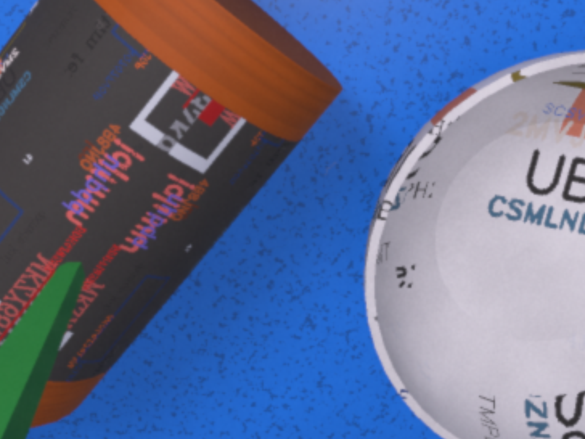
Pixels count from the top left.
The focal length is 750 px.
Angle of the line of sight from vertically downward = 19 degrees
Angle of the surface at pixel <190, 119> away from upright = 73 degrees
